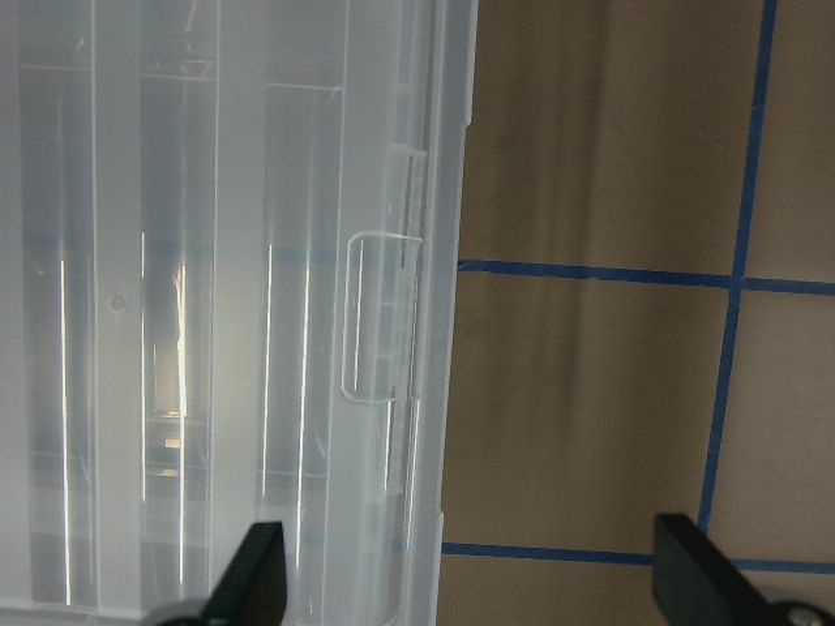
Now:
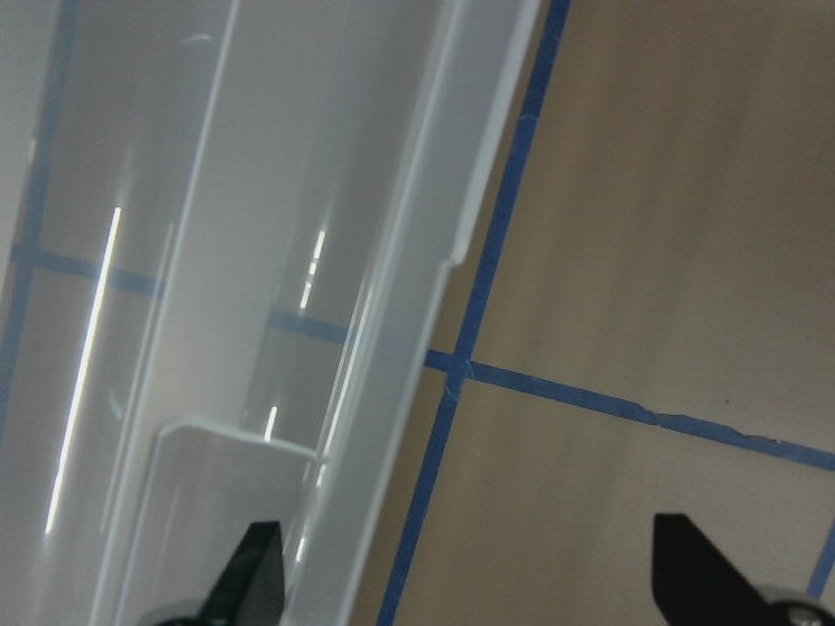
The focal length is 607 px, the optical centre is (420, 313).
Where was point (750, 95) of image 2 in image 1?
out of view
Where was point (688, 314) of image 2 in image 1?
out of view
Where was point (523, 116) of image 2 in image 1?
[756, 107]
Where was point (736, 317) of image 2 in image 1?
out of view
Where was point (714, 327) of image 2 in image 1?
out of view
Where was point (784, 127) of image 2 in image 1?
out of view
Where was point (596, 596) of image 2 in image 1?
out of view
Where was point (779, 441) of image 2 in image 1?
out of view
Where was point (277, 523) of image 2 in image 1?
on the gripper
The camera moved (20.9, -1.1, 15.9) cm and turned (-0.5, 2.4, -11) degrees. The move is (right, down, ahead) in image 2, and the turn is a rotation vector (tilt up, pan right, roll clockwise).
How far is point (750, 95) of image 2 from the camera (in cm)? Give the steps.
In image 1: out of view, so can't triangulate
Estimated depth ≈ 30.8 cm
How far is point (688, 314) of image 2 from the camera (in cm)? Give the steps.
In image 1: out of view, so can't triangulate
Estimated depth ≈ 32.5 cm
